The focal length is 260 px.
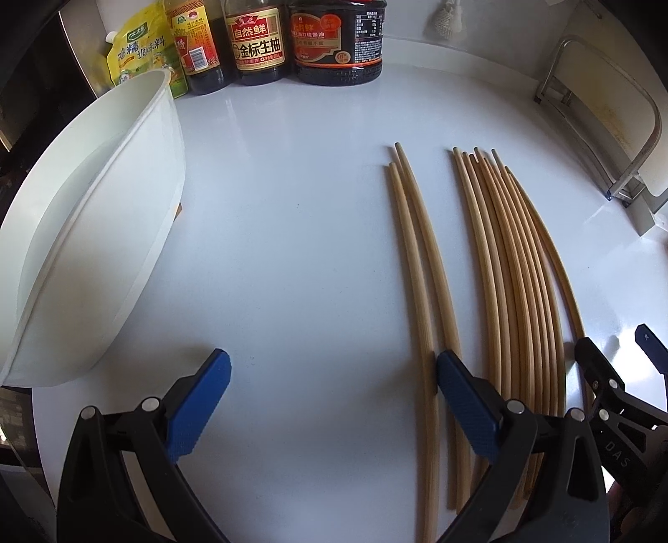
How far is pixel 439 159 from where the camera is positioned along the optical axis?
167 millimetres

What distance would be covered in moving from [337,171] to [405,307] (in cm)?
10.0

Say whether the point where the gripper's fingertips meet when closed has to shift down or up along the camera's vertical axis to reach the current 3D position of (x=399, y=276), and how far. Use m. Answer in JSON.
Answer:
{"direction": "up", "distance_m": 0.037}

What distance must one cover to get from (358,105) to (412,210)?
0.132 metres

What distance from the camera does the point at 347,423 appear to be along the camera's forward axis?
10.4 cm

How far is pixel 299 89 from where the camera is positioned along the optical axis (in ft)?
0.708

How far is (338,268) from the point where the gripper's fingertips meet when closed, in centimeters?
4.1

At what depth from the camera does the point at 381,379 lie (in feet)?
0.367

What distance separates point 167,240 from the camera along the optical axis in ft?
0.476

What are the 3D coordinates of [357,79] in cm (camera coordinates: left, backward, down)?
(-2.5, -20.9, -21.1)

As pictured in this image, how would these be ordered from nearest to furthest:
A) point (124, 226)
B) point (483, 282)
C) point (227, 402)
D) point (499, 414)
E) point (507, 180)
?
1. point (499, 414)
2. point (124, 226)
3. point (227, 402)
4. point (483, 282)
5. point (507, 180)

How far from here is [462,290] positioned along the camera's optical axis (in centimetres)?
12.8

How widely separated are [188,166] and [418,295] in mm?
200

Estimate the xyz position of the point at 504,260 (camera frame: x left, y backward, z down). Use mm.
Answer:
(-103, -130, -11)

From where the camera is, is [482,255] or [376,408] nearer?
[376,408]

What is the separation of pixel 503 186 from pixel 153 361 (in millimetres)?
263

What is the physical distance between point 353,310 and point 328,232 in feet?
0.155

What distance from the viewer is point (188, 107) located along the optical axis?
0.224 metres

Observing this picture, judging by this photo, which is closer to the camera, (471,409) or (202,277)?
(471,409)

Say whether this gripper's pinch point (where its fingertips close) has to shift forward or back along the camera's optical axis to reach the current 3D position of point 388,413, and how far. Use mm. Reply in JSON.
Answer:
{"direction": "back", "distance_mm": 25}

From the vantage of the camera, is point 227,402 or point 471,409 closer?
point 471,409

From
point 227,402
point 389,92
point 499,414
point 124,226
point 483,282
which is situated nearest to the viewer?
point 499,414

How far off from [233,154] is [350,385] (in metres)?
0.183

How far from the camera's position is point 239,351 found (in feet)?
0.386

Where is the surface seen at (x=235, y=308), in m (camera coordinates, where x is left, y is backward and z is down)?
(0.051, -0.126, 0.015)

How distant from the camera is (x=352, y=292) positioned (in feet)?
0.422

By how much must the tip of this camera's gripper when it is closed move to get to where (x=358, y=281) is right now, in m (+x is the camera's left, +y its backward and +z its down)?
(-0.013, 0.000, -0.034)
